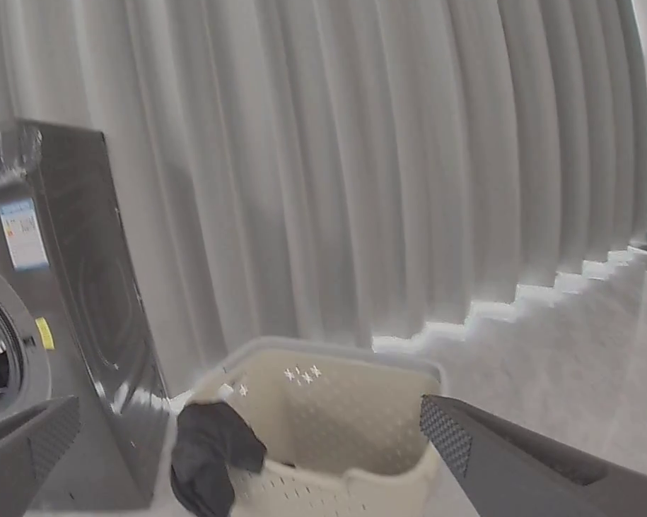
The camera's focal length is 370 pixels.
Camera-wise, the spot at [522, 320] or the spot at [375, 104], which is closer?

spot at [375, 104]

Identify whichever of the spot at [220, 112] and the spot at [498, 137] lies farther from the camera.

spot at [498, 137]

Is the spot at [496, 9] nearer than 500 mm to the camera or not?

No.

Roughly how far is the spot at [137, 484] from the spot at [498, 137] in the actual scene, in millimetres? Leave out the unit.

1396

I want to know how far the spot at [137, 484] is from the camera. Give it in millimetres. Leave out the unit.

644

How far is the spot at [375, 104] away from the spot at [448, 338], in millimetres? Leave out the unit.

815

